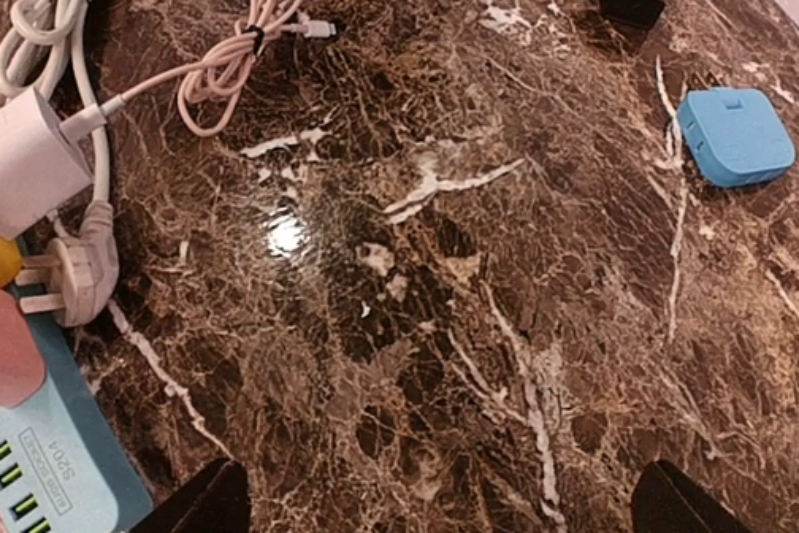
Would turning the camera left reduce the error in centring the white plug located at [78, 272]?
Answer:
yes
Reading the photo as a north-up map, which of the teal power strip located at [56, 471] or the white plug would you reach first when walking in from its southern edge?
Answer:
the teal power strip
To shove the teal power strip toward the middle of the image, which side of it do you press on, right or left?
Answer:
left
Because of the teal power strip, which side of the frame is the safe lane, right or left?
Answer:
right
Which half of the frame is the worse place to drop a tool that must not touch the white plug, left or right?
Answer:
left
